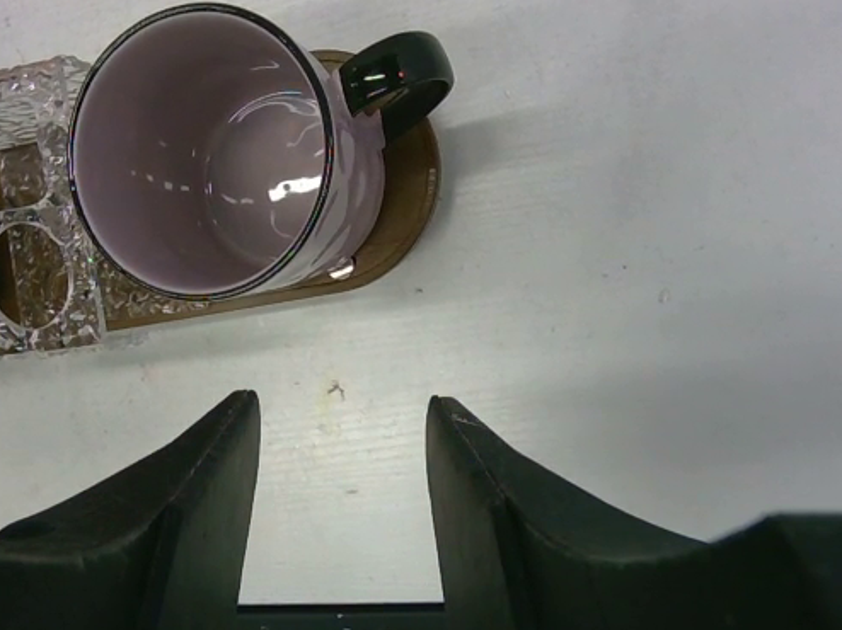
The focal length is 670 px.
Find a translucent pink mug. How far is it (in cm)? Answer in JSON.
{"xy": [225, 157], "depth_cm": 27.5}
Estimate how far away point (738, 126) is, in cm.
26.0
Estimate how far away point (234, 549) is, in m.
0.119
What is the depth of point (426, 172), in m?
0.267
